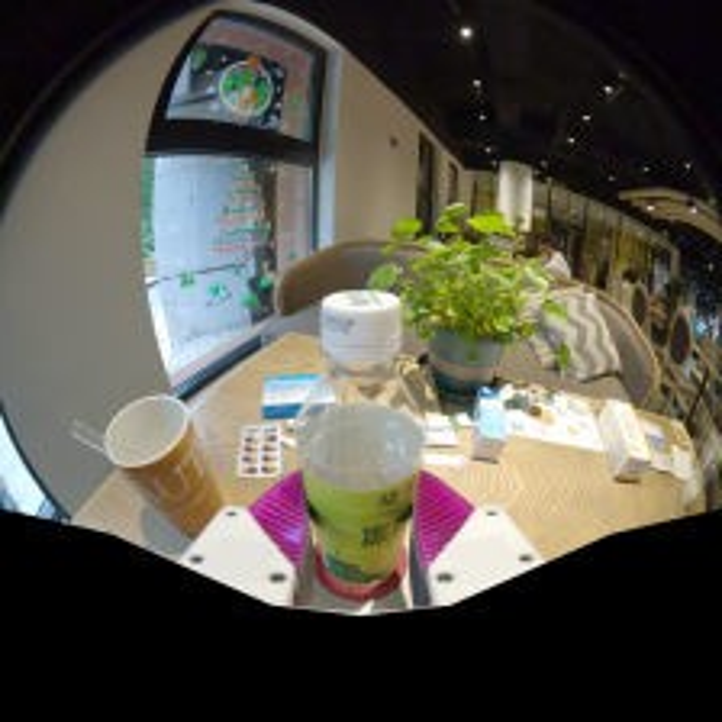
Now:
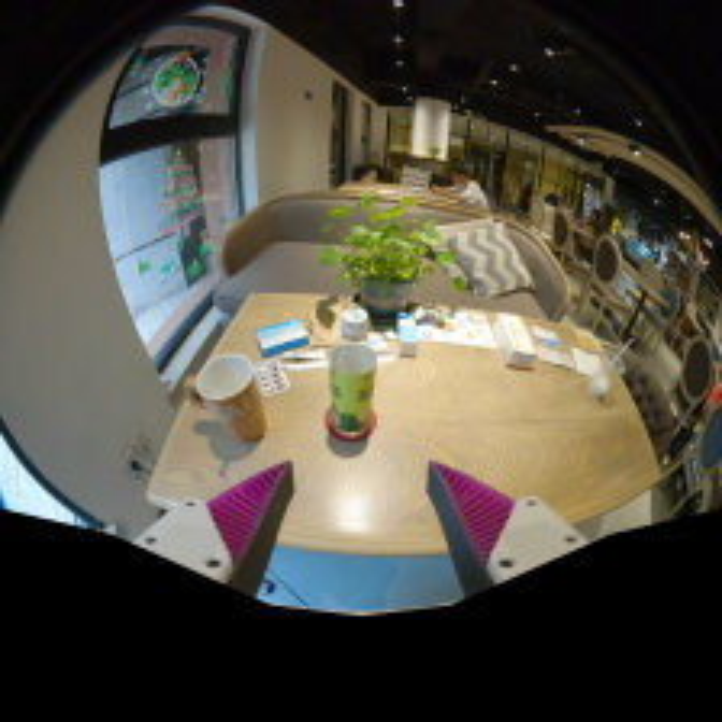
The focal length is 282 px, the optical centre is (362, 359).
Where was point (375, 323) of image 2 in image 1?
[443, 400]
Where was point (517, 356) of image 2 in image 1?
[632, 464]
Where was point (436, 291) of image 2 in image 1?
[521, 369]
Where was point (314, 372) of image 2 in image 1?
hidden
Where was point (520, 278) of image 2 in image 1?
[610, 360]
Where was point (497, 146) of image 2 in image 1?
[576, 220]
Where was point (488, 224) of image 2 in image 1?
[578, 293]
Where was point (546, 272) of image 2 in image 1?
[636, 353]
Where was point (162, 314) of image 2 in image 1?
[201, 339]
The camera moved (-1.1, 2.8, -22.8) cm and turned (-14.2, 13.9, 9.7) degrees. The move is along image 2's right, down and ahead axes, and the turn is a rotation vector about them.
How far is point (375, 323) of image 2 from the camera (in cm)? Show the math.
In image 1: (443, 400)
Lens distortion: small
Without the rotation = (443, 400) rotated by (14.2, -13.9, -9.7) degrees = (372, 321)
Parallax in x = 372 − 375 = -3 px, too small to triangulate
Depth ≈ 66.9 cm
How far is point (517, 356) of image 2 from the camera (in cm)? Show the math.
In image 1: (632, 464)
Lens distortion: too large to triangulate
Depth ≈ 57.6 cm
